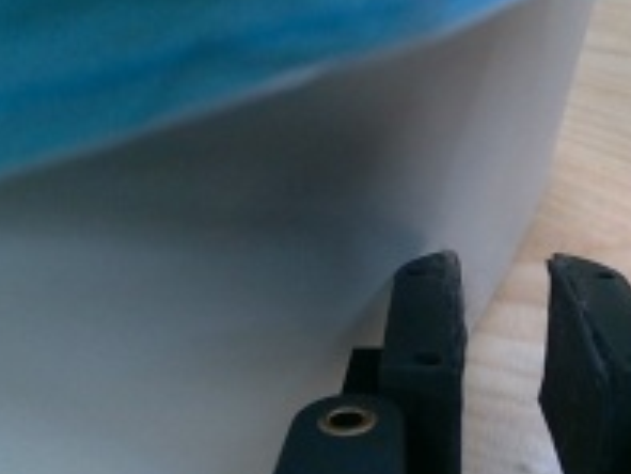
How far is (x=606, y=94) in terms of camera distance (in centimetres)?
21.9

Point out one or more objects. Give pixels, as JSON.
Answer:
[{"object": "blurred blue liner", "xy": [136, 17]}]

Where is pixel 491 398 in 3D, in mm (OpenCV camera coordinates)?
(40, 37, 154)

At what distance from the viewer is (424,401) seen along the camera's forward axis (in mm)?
74

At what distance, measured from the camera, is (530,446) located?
145mm

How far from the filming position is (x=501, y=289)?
0.174m

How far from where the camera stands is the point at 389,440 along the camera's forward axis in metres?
0.066

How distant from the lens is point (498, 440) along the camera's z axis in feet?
0.484

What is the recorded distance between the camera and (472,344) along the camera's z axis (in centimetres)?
16.5

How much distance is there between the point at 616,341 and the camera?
0.074 metres
